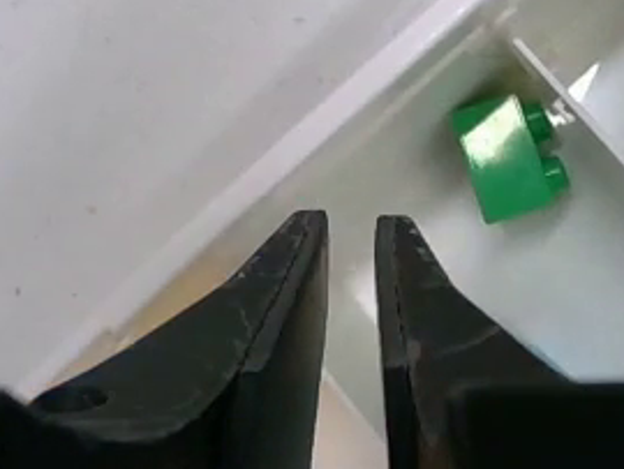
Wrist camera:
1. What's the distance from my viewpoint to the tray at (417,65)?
21.1 cm
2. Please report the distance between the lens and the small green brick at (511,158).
25.6 cm
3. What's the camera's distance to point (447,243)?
27.7 cm
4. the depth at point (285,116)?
29.5 cm
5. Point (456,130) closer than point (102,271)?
yes
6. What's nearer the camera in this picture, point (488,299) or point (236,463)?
point (236,463)
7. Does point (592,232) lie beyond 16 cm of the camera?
yes
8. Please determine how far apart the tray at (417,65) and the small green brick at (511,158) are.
5.9 cm
